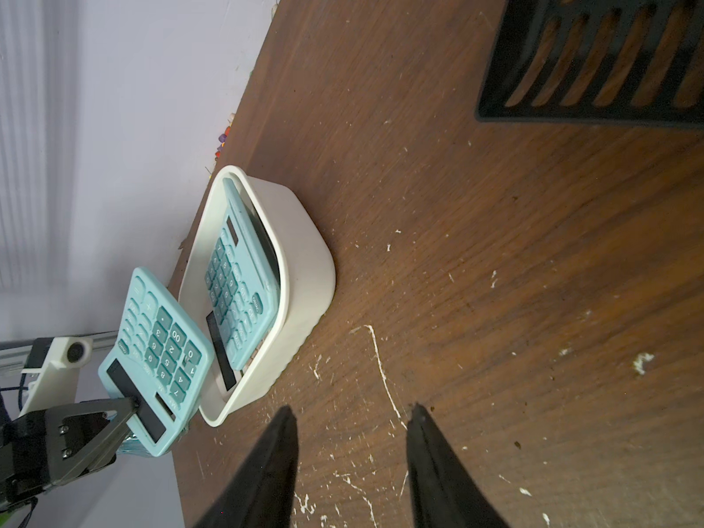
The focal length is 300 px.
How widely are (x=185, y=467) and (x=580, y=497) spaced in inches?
26.35

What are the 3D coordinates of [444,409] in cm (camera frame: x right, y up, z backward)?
(6.2, -9.1, -20.2)

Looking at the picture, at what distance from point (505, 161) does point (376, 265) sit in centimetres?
11.0

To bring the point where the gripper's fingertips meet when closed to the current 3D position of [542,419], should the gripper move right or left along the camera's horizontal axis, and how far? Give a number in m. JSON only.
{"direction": "right", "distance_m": 0.103}

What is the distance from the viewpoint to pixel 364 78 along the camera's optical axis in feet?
0.78

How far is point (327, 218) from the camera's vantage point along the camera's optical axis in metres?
0.27

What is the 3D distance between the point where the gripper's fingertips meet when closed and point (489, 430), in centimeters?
12.8

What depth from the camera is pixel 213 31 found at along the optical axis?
33.3 centimetres

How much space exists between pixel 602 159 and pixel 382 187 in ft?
0.43

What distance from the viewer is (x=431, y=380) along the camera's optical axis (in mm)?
207

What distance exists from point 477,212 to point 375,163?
0.294 ft

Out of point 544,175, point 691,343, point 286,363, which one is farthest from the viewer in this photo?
point 286,363

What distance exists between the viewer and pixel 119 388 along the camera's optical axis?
0.31m

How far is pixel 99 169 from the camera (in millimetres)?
413

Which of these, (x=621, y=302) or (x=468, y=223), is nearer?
(x=621, y=302)

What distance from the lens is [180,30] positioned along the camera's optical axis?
1.054 ft

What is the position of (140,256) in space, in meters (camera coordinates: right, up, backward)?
(-0.413, 0.015, -0.572)

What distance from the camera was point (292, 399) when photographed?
1.063 ft

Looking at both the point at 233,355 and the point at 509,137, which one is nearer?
the point at 509,137

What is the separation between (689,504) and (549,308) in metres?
0.09

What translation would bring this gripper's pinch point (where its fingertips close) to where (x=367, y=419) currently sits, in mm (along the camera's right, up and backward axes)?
(13, -73, -154)

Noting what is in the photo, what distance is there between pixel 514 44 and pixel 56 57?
44.1 cm

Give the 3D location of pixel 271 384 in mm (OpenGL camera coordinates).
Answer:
(-90, -126, -335)

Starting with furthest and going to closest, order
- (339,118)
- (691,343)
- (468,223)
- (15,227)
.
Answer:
(15,227)
(339,118)
(468,223)
(691,343)

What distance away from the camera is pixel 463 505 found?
62 mm

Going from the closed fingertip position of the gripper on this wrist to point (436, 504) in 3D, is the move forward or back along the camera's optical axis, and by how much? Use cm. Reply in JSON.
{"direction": "back", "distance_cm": 2.6}

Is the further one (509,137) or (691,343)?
(509,137)
